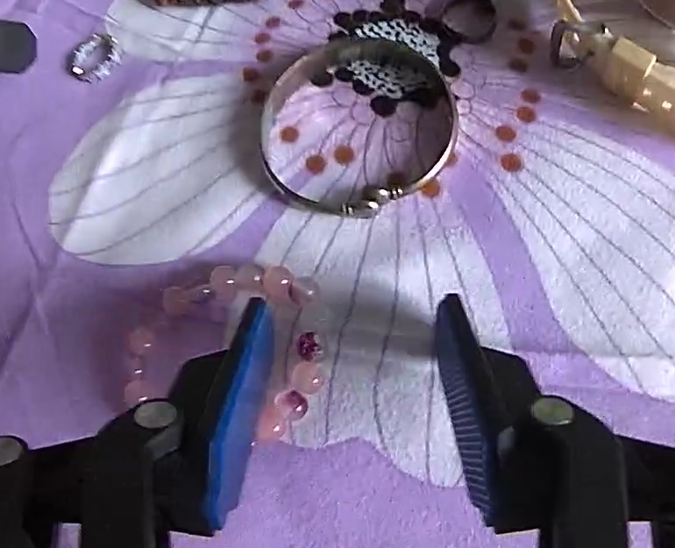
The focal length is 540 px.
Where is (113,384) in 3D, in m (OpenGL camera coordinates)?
(-0.063, -0.033, -0.142)

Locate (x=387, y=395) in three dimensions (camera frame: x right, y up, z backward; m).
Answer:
(0.012, -0.030, -0.130)

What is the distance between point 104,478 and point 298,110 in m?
0.128

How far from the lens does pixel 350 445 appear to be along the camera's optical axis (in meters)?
0.127

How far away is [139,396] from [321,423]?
5.0 cm

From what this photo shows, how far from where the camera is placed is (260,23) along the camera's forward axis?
18.2cm

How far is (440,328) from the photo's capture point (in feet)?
0.394

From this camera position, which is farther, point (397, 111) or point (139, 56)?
point (139, 56)

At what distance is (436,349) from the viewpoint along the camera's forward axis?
12.7cm

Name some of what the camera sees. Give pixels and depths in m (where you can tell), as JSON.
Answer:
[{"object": "small dark ring", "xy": [469, 17]}, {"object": "black-and-white beaded ornament", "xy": [392, 59], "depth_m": 0.164}]

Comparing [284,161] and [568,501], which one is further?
[284,161]

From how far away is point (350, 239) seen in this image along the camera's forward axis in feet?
0.480

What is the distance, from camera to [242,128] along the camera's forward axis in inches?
6.53

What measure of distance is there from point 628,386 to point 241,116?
0.139 m

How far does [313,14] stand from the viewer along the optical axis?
7.03 inches

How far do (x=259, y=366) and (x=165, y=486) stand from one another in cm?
3.9

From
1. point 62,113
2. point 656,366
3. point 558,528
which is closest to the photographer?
point 558,528

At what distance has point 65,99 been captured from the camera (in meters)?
0.186
